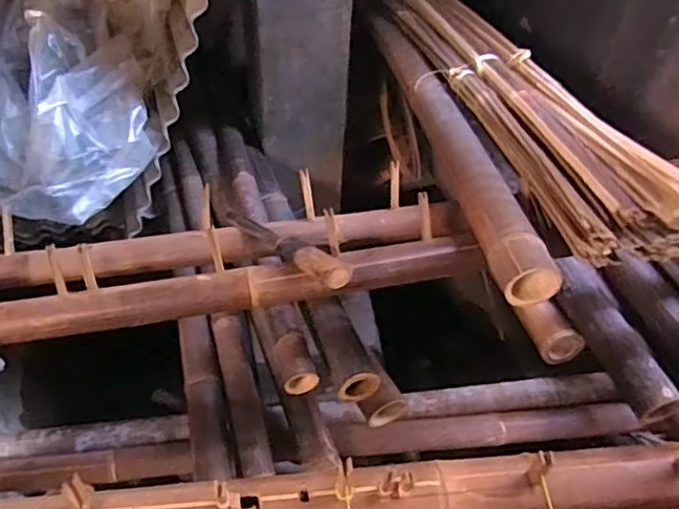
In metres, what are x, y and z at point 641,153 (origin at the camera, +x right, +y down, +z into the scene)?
(0.414, -0.140, 0.880)

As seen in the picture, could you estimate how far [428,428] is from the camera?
4.352 feet

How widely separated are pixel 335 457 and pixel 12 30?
1.13 m

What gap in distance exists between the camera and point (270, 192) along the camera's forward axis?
131.4 centimetres

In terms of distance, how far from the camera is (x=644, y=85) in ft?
4.88

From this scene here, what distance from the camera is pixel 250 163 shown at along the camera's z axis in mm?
1372

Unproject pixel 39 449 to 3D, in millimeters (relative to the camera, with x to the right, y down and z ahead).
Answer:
(-628, 409, 1242)

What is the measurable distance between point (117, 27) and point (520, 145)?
934 millimetres

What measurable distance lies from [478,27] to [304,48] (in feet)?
1.16

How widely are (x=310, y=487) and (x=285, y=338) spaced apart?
39.8 centimetres

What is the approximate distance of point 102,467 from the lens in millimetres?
1224

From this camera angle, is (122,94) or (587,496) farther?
(122,94)

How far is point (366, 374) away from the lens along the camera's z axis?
1015mm

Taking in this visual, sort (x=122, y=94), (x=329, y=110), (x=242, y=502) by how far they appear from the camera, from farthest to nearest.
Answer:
(x=329, y=110) → (x=122, y=94) → (x=242, y=502)

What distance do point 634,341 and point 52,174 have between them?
116.5 cm

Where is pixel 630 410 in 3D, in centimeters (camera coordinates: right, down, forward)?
(57.7, 31.0, 127.8)

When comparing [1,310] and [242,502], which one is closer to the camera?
[242,502]

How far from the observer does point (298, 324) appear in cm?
104.8

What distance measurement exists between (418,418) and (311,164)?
0.63 meters

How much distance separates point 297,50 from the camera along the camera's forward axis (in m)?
1.28

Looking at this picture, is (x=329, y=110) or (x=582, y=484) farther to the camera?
(x=329, y=110)

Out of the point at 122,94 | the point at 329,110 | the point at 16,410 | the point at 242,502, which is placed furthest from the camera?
the point at 16,410

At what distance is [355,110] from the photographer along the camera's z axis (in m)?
1.65
